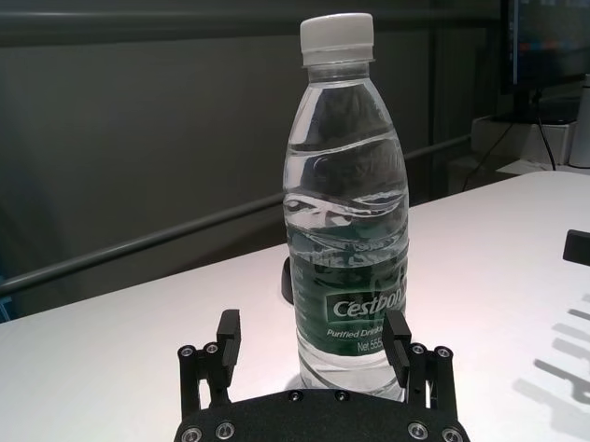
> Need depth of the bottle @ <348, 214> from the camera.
0.165 metres.
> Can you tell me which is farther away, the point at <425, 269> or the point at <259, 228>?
The point at <259, 228>.
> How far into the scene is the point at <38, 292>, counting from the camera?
0.768 metres.
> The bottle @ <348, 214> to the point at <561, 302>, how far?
0.273 metres.
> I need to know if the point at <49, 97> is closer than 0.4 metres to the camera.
No.
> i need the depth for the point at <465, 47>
1.285 metres.
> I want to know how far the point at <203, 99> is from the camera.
0.847 metres.
